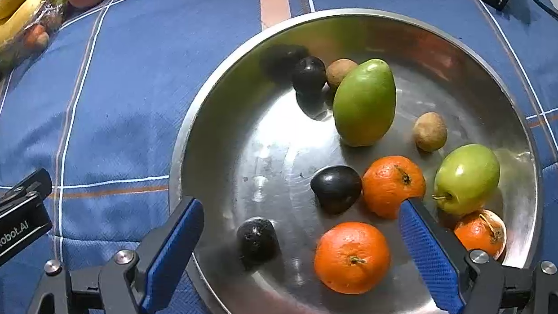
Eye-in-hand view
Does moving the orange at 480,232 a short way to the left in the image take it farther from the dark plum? no
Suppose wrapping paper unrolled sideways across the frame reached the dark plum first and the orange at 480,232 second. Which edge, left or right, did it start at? left
